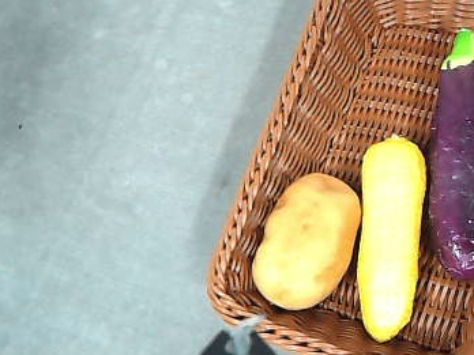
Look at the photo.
Input: Width of the potato at <311, 227> please.
A: 58 mm B: 93 mm C: 149 mm
Output: A
Input: Give the depth of the potato at <311, 227> relative to the camera.
A: 828 mm B: 1776 mm C: 386 mm
Output: C
Input: What is the longest measurement of the potato at <311, 227>?
A: 91 mm B: 61 mm
Output: A
